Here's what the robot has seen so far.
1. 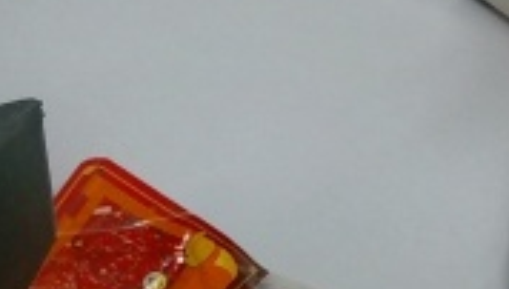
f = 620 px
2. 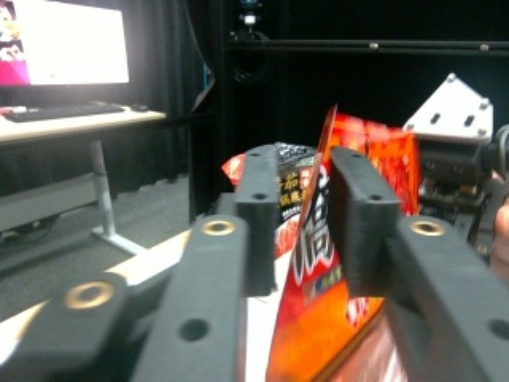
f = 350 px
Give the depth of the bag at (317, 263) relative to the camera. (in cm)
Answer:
12.6 centimeters.
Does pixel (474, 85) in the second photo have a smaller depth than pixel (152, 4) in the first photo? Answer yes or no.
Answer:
No.
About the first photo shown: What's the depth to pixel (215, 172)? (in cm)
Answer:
28.0 centimeters.
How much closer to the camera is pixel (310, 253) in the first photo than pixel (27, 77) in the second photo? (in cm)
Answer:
127.7 centimeters.
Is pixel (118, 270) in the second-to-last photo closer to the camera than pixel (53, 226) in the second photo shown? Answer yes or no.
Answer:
Yes.
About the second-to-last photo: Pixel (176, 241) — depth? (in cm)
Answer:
24.2 centimeters.
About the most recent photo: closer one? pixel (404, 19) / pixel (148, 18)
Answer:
Pixel (404, 19).
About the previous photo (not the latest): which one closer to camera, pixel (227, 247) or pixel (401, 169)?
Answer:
Pixel (227, 247).
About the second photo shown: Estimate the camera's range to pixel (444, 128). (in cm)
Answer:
22.8 centimeters.
